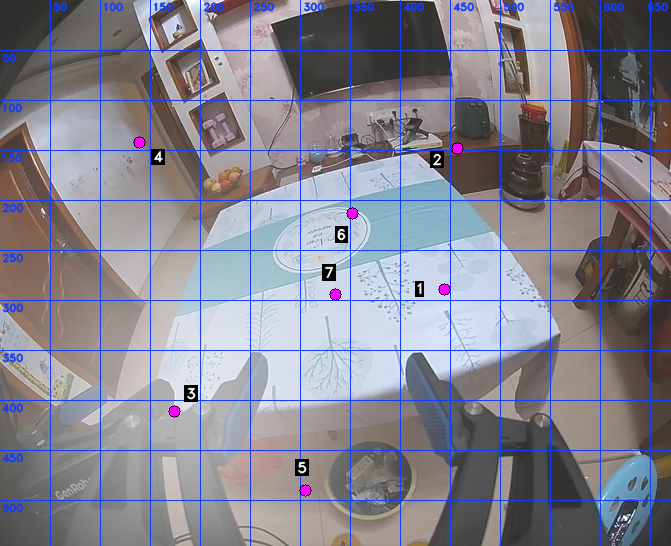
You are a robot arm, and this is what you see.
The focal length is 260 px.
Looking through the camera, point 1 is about 34.6 cm away.
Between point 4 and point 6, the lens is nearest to point 6.
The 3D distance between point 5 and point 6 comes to 91.5 cm.
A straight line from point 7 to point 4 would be 305.5 cm long.
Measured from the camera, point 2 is 131.2 cm away.
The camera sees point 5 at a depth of 71.3 cm.
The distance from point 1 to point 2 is 144.7 cm.
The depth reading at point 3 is 32.6 cm.
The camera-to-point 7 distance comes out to 39.6 cm.
